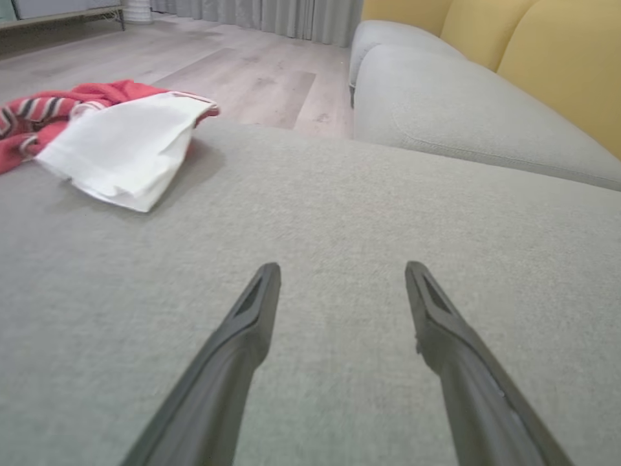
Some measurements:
Question: What depth would a depth sensor at the camera report for pixel [385, 315], in centimeters? A rough figure will do. Number only.
Answer: 19

Question: What's the z-distance of pixel [424, 217] from the camera, in centimeters? A rough figure will do. Number only.
Answer: 27

Question: Find the distance between pixel [424, 217] and pixel [558, 33]. [centimeters] A rough figure will do. Number only.
Answer: 125

Question: farther from camera: pixel [558, 33] or pixel [73, 413]?
Answer: pixel [558, 33]

